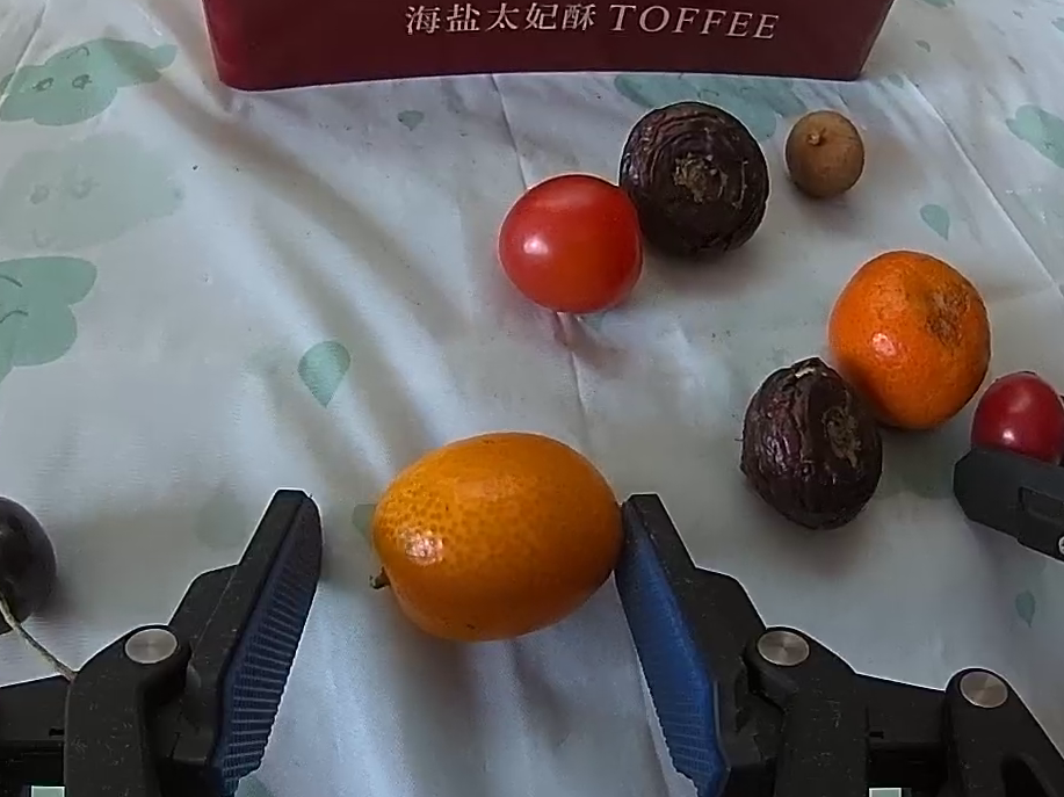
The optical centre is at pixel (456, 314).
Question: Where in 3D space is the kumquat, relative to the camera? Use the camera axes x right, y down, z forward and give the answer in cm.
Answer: 0.4, 3.1, 10.3

